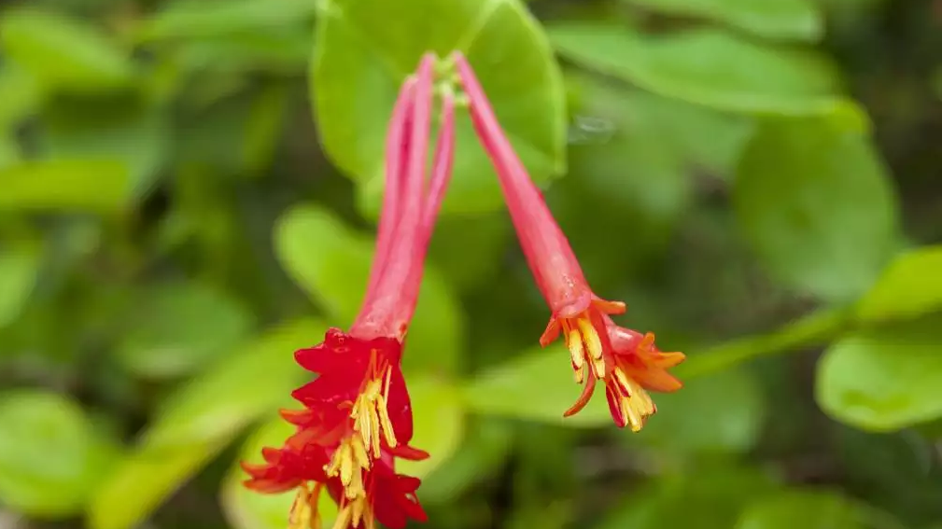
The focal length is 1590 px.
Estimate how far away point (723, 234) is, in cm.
26.5
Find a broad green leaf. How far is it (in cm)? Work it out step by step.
Location: (706, 68)
Edge pixels: (548, 34), (847, 104)
Size in pixels = √((847 − 548)² + (104 − 34)²) = 307 px
True size ≈ 3.5 cm
Distance = focal length × true size / size in pixels = 1590 × 3.5 / 307 = 18.1 cm
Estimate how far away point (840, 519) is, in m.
0.189
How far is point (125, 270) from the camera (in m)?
0.241
